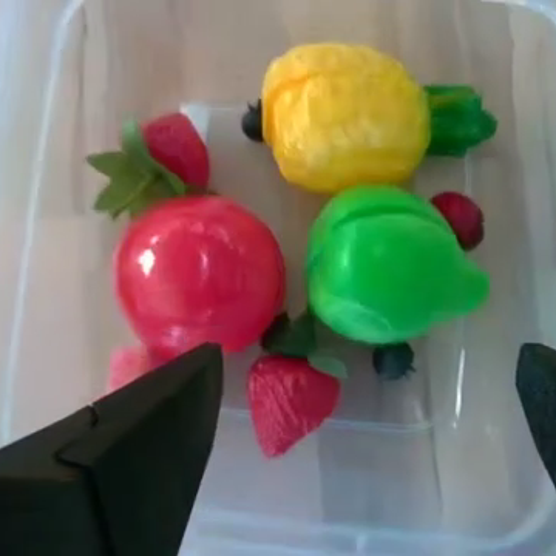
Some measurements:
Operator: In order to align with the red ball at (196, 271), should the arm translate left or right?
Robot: In the photo, the red ball at (196, 271) is found to the left of the gripper.
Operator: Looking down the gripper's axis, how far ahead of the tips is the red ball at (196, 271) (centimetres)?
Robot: Along the tool axis, the red ball at (196, 271) sits beyond the tool tip by 4.6 centimetres.
